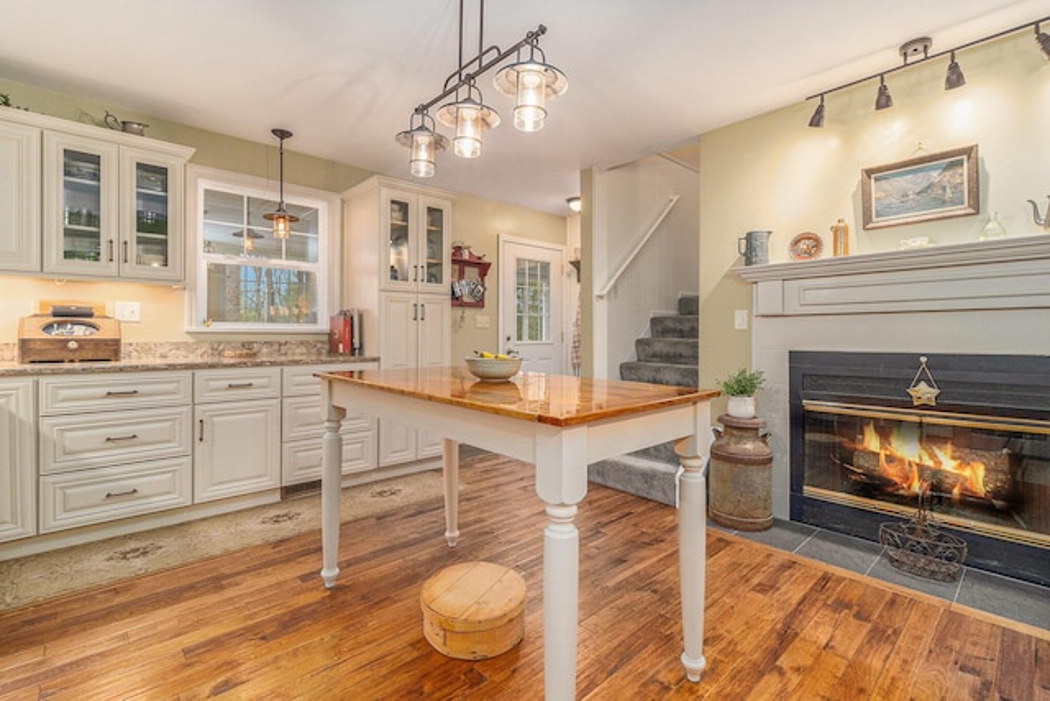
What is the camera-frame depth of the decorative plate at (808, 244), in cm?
290.2
